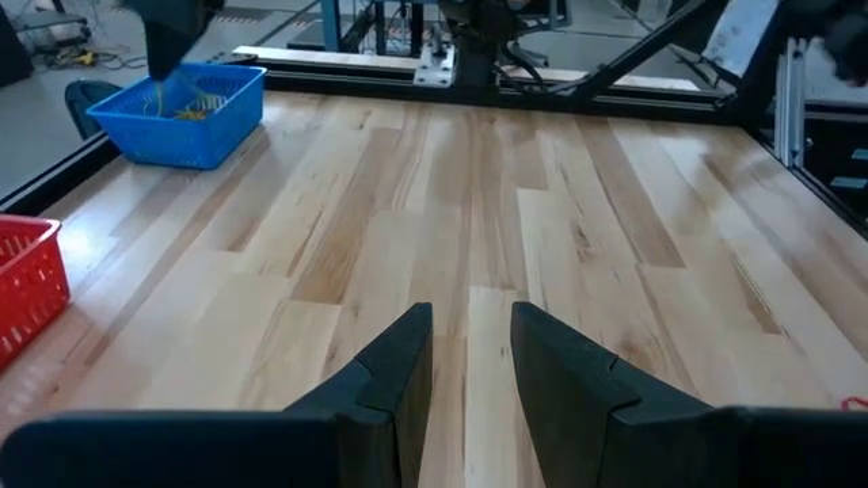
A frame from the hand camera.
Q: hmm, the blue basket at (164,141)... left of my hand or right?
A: Left
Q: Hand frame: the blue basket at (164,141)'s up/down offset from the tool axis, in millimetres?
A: 10 mm up
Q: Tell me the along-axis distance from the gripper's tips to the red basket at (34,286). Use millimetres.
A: 140 mm
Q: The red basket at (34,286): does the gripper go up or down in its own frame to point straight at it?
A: Down
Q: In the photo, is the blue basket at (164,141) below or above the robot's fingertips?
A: Above
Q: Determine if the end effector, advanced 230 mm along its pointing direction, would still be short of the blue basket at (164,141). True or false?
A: True
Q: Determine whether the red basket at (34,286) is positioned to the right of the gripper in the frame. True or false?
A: False
